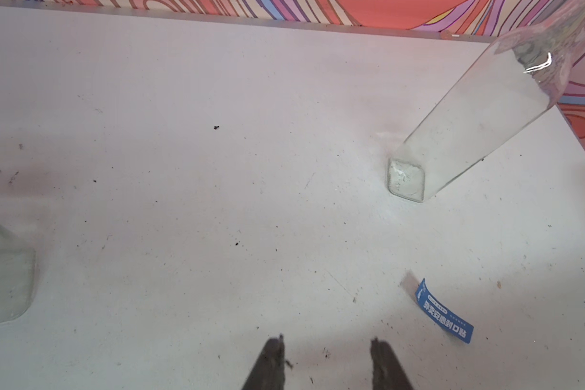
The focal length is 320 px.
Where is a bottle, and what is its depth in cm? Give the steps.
Location: (515, 82)
Opposite edges: (503, 35), (561, 94)
Apparent size = √((561 − 503)² + (94 − 35)²) = 83 px
Physical size ≈ 5.9 cm
Depth = focal length × physical size / apparent size = 320 × 5.9 / 83 = 22.7 cm
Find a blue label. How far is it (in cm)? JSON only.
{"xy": [447, 320], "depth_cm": 33.5}
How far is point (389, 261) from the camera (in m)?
0.352
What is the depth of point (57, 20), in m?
0.351
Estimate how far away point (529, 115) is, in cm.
25.6
